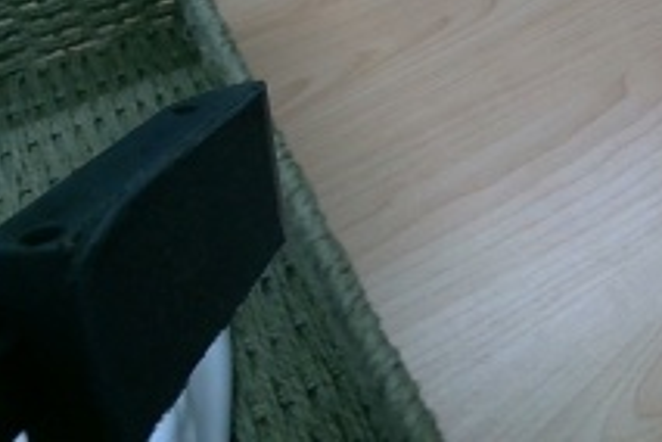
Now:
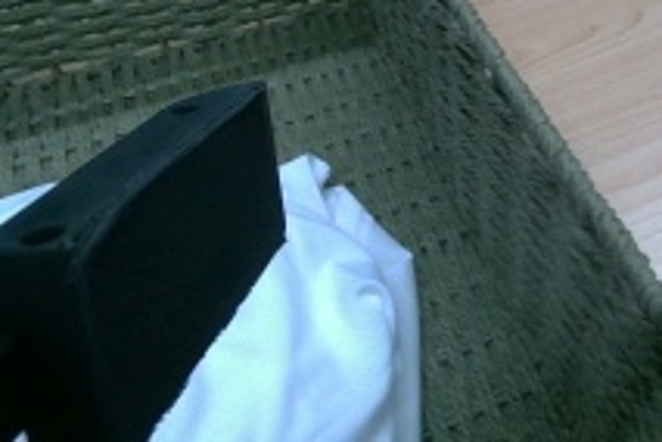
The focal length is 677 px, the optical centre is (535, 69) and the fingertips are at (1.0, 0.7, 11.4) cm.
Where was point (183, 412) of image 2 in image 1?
out of view
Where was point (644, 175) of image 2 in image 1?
[493, 177]
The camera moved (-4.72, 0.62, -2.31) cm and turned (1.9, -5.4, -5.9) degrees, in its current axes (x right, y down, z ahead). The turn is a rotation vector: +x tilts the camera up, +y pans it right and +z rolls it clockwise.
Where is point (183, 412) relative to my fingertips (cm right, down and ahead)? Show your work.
In image 1: out of view, so can't triangulate
Depth ≈ 18.2 cm
Right of the camera ≈ -9.6 cm
Down from the camera ≈ 9.3 cm
Offset = (right, down, depth) - fingertips = (-9.6, 9.3, 18.2) - (1.0, 0.7, 11.4) = (-10.6, 8.6, 6.8) cm
Between the fingers? no
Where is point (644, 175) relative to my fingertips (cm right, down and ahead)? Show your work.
In image 1: (493, 177)
Lens distortion: small
Corrected for the turn = (493, 177) rotated by (-1.9, 5.4, 5.9) degrees = (545, 198)
Parallax in x = 545 - 644 = -99 px
Pixels from centre = 545 - 535 = 10 px
Depth = (focal length * move right - pixels from centre * move ahead) / parallax = (677 * (-4.72) - 10 * (-2.31)) / (-99) = (-3195.44 - (-23.1)) / (-99) = -3172.34 / (-99) = 32.0 cm
Right of the camera = (x - centre x) * depth / focal length = (644 - 535) * 32.0 / 677 = 5.2 cm
Down from the camera = (y - centre y) * depth / focal length = (175 - 69) * 32.0 / 677 = 5.0 cm
Offset = (right, down, depth) - fingertips = (5.2, 5.0, 32.0) - (1.0, 0.7, 11.4) = (4.2, 4.3, 20.6) cm
Between the fingers? no
